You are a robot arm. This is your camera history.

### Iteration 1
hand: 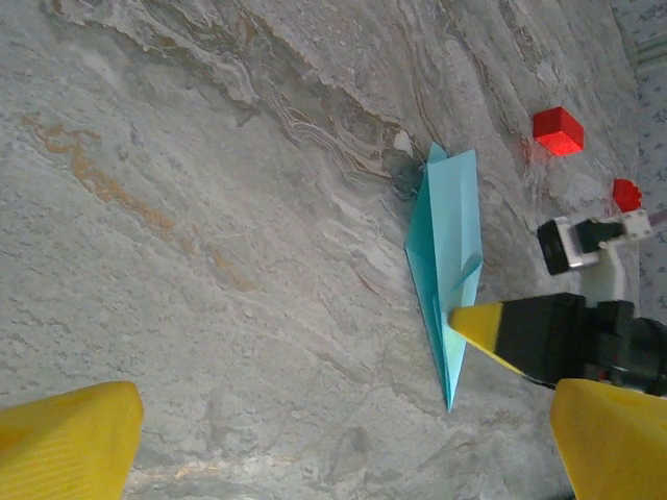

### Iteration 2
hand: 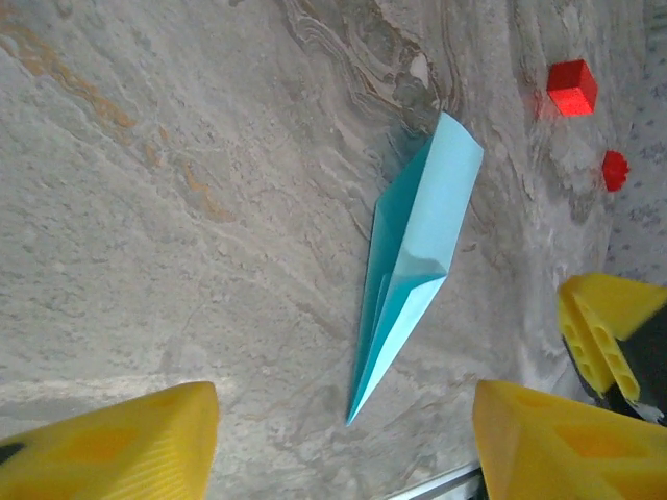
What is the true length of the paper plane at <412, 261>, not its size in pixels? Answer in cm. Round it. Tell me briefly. It comes to about 19 centimetres.
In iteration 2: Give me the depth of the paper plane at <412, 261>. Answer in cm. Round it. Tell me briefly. It's about 25 centimetres away.
